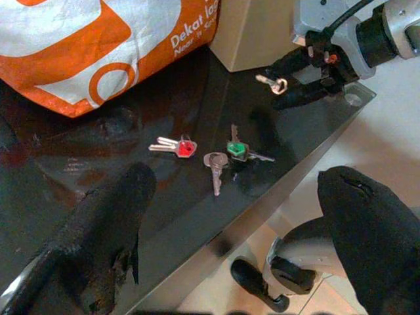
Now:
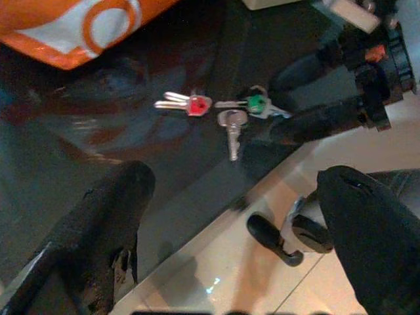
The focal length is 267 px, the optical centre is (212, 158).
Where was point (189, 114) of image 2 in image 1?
[178, 156]
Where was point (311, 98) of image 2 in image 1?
[282, 144]
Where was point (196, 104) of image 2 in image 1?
[184, 147]
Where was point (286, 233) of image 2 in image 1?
[267, 276]
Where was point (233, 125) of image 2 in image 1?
[216, 166]
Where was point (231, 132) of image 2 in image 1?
[214, 172]
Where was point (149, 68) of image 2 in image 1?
[143, 118]
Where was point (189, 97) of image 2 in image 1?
[178, 142]
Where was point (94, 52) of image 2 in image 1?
[96, 103]
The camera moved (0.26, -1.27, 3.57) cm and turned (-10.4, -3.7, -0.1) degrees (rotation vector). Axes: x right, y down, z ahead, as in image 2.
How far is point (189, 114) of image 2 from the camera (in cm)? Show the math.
In image 1: (178, 156)
Lens distortion: small
Corrected for the turn = (178, 156) rotated by (10.4, 3.7, 0.1) degrees = (195, 107)
Parallax in y = 107 − 114 = -7 px, too small to triangulate
Depth by eye ≈ 25.3 cm
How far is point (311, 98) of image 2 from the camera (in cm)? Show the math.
In image 1: (282, 144)
Lens distortion: small
Corrected for the turn = (282, 144) rotated by (10.4, 3.7, 0.1) degrees = (303, 94)
Parallax in x = 303 − 311 = -8 px, too small to triangulate
Depth by eye ≈ 28.1 cm
